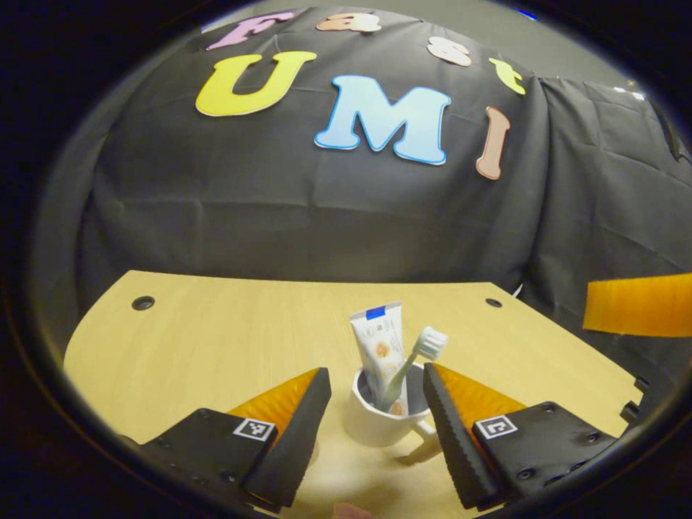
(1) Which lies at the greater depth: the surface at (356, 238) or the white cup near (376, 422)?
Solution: The surface at (356, 238), by depth.
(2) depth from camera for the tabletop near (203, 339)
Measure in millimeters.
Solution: I'd say 352 millimeters.
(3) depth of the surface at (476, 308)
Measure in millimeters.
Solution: Looks like 603 millimeters.
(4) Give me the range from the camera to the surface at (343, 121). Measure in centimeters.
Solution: I'd estimate 60.6 centimeters.
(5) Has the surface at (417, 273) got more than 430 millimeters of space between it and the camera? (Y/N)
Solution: Y.
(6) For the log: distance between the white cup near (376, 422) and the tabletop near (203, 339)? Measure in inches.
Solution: Around 13.8 inches.
